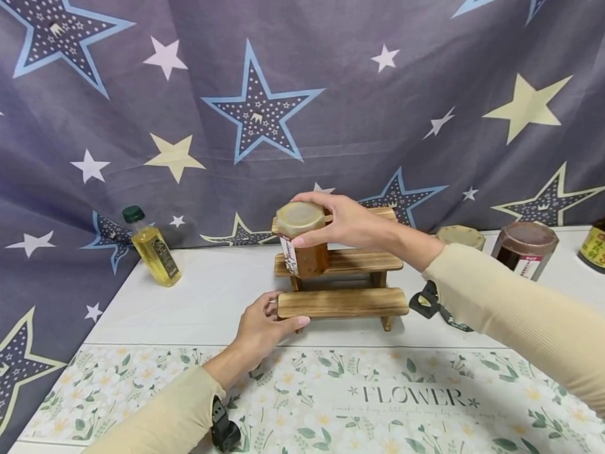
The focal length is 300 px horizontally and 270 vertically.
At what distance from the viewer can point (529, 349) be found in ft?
0.896

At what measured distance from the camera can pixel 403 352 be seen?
0.462 metres

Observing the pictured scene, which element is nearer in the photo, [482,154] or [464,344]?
[464,344]

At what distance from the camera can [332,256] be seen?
50.3 cm

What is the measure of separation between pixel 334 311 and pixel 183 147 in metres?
0.417

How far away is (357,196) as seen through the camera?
0.605 meters

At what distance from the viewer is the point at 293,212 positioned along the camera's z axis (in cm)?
41.7

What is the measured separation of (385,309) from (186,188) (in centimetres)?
44.9

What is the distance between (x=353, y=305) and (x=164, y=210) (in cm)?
44.0

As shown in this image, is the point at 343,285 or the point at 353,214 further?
the point at 343,285

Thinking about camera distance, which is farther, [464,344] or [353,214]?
[464,344]

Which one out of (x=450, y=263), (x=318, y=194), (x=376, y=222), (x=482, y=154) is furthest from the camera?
(x=482, y=154)

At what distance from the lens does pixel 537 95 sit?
0.492 meters

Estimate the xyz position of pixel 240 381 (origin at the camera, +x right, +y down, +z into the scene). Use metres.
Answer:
(-0.091, 0.252, 0.440)

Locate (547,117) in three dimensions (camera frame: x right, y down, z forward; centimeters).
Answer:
(36.3, -18.1, 48.6)

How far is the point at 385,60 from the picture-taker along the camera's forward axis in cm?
41.4

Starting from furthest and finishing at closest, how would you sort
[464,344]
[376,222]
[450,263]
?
1. [464,344]
2. [376,222]
3. [450,263]

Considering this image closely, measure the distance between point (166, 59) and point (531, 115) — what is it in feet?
1.873

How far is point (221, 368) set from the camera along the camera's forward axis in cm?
36.3

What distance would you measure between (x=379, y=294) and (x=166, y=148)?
0.468m

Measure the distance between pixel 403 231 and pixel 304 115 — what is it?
0.844 ft

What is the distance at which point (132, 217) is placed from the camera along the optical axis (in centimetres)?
51.5

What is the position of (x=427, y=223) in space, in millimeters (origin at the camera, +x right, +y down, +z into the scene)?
(258, -7, 658)
